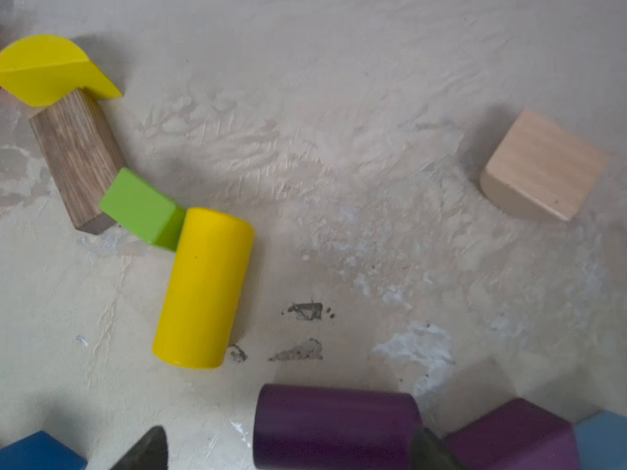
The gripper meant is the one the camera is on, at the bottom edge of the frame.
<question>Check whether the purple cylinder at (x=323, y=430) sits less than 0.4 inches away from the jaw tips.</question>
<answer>no</answer>
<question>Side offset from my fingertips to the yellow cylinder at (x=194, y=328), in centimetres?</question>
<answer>Probably 3.9 centimetres left.</answer>
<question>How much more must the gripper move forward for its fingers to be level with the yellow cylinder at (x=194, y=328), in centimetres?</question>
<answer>I'd say 3.8 centimetres.</answer>
